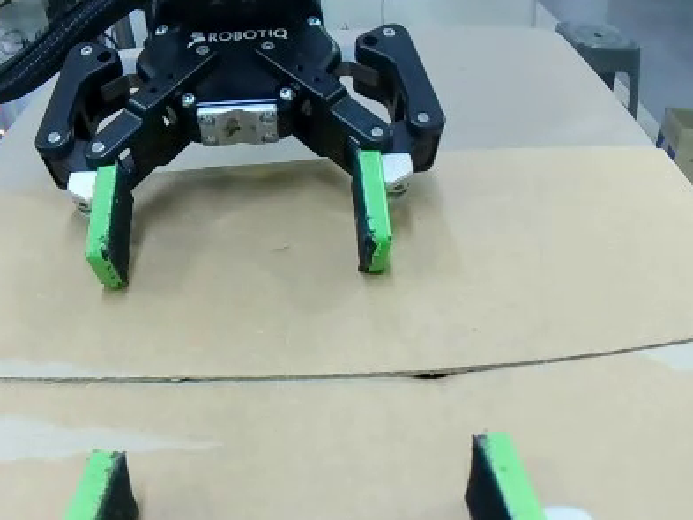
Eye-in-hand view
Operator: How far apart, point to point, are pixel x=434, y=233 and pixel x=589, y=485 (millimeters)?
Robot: 131 mm.
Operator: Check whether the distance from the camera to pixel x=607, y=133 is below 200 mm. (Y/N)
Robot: N.
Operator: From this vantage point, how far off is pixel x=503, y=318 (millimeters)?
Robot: 189 mm.
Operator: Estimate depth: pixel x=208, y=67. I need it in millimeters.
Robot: 246 mm.
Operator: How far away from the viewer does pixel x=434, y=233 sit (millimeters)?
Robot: 254 mm.
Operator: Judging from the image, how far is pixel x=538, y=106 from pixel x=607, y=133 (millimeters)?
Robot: 68 mm.
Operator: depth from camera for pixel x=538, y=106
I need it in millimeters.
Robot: 547 mm.
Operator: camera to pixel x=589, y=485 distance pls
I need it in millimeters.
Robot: 143 mm.
